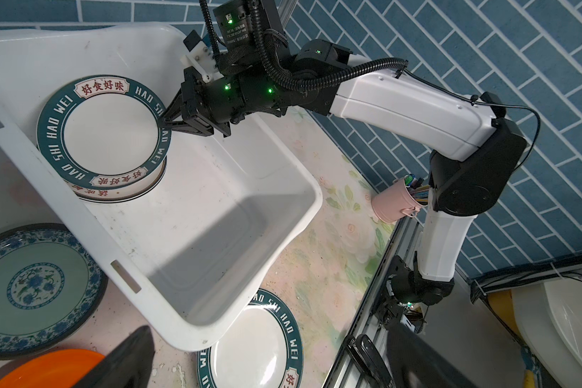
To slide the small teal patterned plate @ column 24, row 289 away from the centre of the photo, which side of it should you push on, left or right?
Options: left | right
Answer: right
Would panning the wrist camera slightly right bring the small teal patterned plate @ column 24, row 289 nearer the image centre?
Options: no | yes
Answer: no
